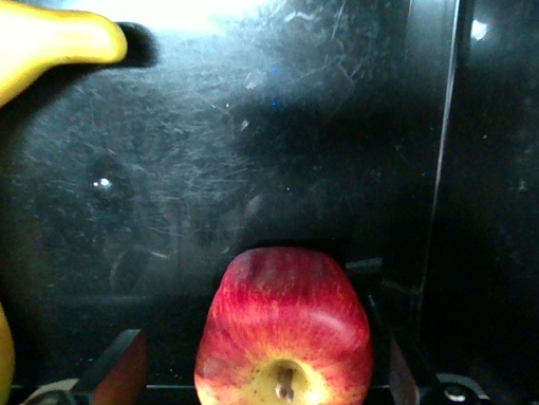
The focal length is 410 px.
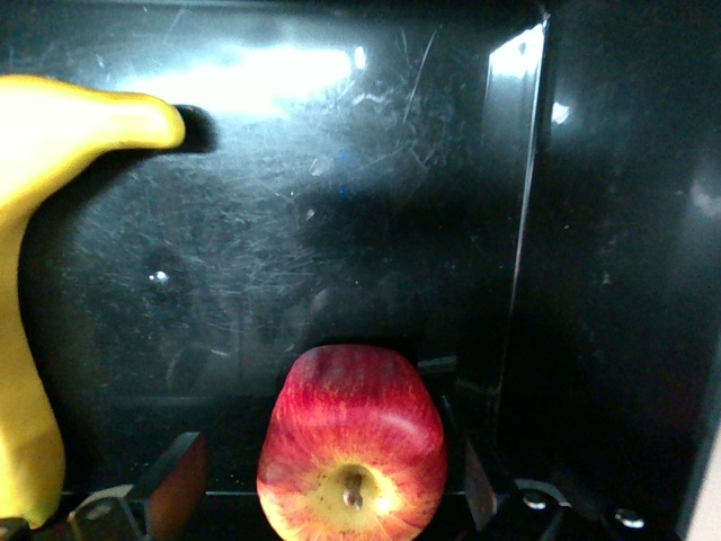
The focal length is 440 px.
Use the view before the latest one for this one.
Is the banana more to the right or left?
Left
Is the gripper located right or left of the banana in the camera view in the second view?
Right
